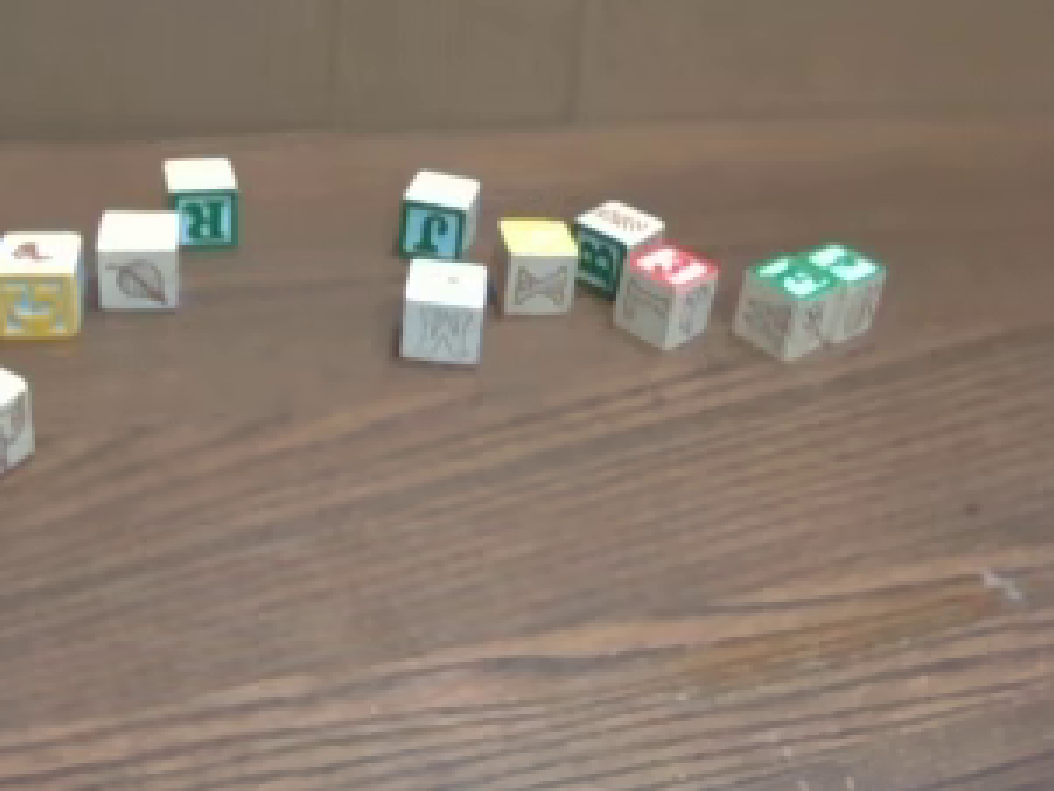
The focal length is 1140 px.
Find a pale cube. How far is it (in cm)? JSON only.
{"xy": [138, 236], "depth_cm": 44.7}
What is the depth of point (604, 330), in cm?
48.0
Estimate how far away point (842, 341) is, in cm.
49.1
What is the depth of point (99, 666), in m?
0.30
